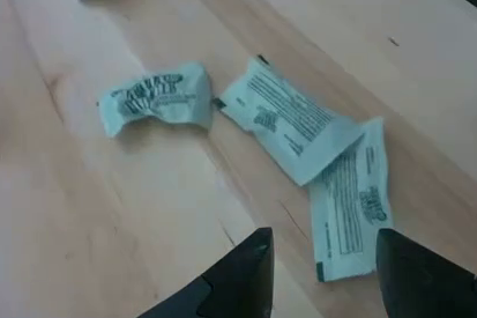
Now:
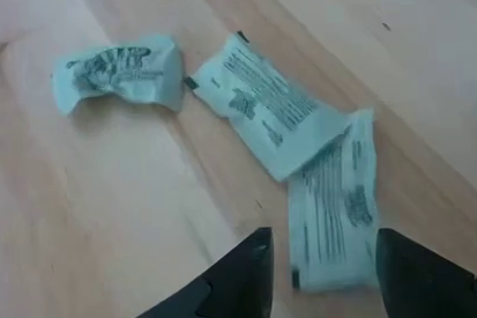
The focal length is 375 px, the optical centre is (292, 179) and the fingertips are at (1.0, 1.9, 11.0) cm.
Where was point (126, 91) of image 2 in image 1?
[164, 114]
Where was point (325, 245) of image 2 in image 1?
[345, 241]
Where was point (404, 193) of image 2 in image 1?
[415, 192]
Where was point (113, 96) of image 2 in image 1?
[153, 119]
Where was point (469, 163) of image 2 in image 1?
[474, 162]
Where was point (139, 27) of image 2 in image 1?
[171, 56]
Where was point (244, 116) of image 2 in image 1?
[267, 130]
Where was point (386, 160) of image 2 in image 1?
[397, 162]
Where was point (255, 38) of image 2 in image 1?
[274, 60]
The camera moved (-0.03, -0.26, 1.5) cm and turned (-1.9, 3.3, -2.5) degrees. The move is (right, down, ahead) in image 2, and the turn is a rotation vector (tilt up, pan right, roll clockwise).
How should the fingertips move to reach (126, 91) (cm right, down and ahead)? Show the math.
In image 1: (164, 114)
Lens distortion: small
Without the rotation = (164, 114) rotated by (1.9, -3.3, 2.5) degrees = (142, 93)
Disparity in x = 142 - 126 = 16 px
Pixels from centre = 142 - 292 = -150 px
Depth = (focal length * move right - pixels from centre * move ahead) / disparity = (375 * (-0.03) - (-150) * 1.5) / 16 = (-11.25 - (-225)) / 16 = 213.75 / 16 = 13.4 cm
Right of the camera = (x - centre x) * depth / focal length = (126 - 292) * 13.4 / 375 = -5.9 cm
Down from the camera = (y - centre y) * depth / focal length = (91 - 179) * 13.4 / 375 = -3.1 cm
From the fingertips = (right, down, depth) - fingertips = (-5.9, -3.1, 13.4) - (1.0, 1.9, 11.0) = (-6.9, -5.0, 2.4) cm
Between the fingers? no
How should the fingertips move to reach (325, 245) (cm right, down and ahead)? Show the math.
In image 1: (345, 241)
Lens distortion: small
Without the rotation = (345, 241) rotated by (1.9, -3.3, 2.5) degrees = (320, 230)
Disparity in y = 230 - 245 = -15 px
Pixels from centre = 230 - 179 = 51 px
Depth = (focal length * move down - pixels from centre * move ahead) / disparity = (375 * (-0.26) - 51 * 1.5) / (-15) = (-97.5 - 76.5) / (-15) = -174 / (-15) = 11.6 cm
Right of the camera = (x - centre x) * depth / focal length = (325 - 292) * 11.6 / 375 = 1.0 cm
Down from the camera = (y - centre y) * depth / focal length = (245 - 179) * 11.6 / 375 = 2.0 cm
From the fingertips = (right, down, depth) - fingertips = (1.0, 2.0, 11.6) - (1.0, 1.9, 11.0) = (0.0, 0.1, 0.6) cm
Between the fingers? maybe
